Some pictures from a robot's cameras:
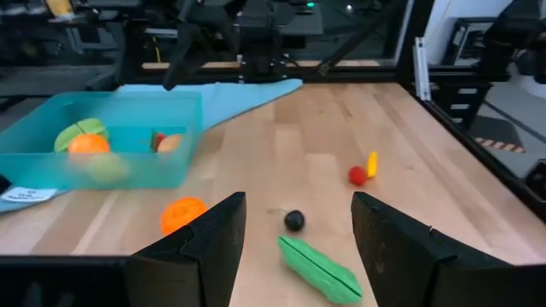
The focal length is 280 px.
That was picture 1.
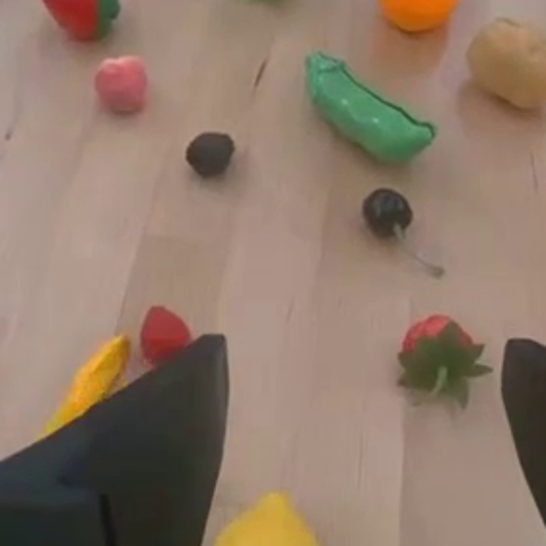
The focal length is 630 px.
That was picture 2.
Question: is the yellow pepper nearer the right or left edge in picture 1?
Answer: Right.

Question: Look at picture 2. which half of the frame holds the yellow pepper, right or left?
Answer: Left.

